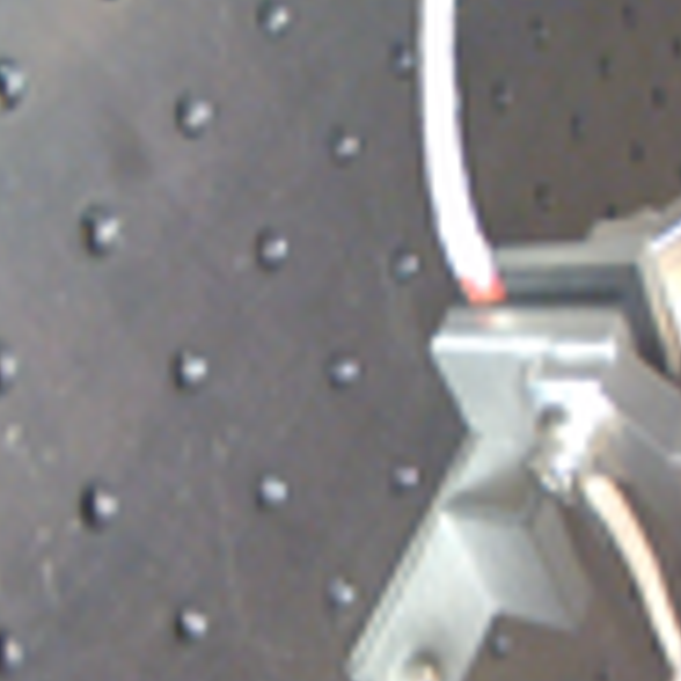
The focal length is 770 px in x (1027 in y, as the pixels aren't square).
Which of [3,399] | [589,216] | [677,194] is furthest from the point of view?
[677,194]

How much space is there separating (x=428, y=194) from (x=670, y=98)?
131 millimetres

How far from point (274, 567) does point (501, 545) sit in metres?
0.051

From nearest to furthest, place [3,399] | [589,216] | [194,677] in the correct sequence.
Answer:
[3,399] < [194,677] < [589,216]

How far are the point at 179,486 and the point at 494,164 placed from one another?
0.334 feet

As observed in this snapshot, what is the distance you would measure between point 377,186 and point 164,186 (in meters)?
0.050

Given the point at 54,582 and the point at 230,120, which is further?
the point at 230,120

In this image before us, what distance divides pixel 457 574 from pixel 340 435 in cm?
4.2

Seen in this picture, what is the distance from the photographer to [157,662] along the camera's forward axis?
13.0cm

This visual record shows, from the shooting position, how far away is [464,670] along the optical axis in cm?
17.7

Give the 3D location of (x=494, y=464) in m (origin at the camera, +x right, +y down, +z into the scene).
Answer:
(0.037, 0.022, 0.181)

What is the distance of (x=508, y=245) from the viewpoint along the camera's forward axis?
0.629 feet

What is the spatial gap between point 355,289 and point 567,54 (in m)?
0.098

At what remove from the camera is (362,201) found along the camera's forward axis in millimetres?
161

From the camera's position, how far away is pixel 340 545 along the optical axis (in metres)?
0.157

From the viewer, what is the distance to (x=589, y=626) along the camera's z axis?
21.4 centimetres

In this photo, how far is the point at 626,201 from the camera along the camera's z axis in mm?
229

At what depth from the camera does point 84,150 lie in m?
0.123

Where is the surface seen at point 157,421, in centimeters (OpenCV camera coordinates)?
(-3.2, 1.1, 13.2)

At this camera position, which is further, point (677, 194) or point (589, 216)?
point (677, 194)

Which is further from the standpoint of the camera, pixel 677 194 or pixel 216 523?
pixel 677 194

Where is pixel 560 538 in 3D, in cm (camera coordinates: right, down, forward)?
(4.7, 3.2, 15.8)

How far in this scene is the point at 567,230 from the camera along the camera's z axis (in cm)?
20.8
